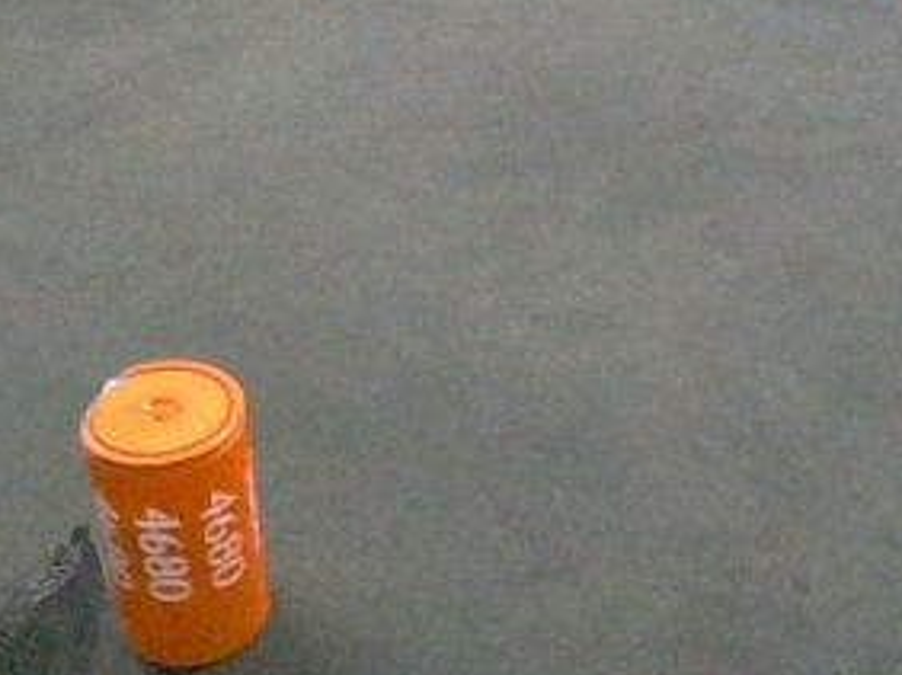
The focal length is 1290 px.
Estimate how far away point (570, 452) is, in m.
0.470
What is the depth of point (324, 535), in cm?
42.8
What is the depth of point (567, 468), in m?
0.461
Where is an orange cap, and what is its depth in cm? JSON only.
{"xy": [177, 516], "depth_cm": 34.3}
